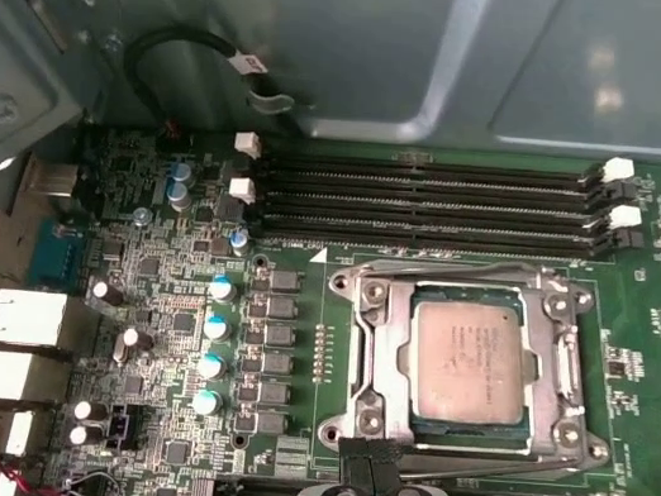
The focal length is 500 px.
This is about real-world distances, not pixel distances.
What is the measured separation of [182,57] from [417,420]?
0.151 m

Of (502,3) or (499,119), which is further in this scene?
(499,119)

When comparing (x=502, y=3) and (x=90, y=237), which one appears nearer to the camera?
(x=502, y=3)

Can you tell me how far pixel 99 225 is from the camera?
201 mm

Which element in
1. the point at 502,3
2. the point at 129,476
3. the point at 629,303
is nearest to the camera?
the point at 502,3

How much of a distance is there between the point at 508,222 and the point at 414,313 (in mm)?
56

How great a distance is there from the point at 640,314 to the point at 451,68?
4.72 inches

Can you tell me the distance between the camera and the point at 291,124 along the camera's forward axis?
0.700 feet

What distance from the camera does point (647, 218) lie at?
0.680 ft

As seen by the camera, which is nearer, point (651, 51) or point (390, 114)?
point (651, 51)

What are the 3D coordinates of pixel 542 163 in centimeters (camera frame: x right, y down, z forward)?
(9.1, -3.6, 21.3)

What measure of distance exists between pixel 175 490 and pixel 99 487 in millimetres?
26

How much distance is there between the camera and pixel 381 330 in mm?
183

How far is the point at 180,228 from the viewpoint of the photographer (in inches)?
7.94

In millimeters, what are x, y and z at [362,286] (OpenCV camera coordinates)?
(12, 15, 189)

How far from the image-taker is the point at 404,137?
8.46 inches

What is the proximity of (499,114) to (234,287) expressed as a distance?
12.2 cm

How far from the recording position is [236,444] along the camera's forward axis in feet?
0.575

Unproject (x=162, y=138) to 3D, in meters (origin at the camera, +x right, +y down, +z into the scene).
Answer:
(-0.072, -0.047, 0.214)

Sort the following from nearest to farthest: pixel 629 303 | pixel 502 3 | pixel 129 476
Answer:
pixel 502 3 → pixel 129 476 → pixel 629 303

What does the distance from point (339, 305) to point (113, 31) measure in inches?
4.85

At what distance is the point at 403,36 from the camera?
0.164 m

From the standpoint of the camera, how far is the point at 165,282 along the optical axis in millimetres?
194
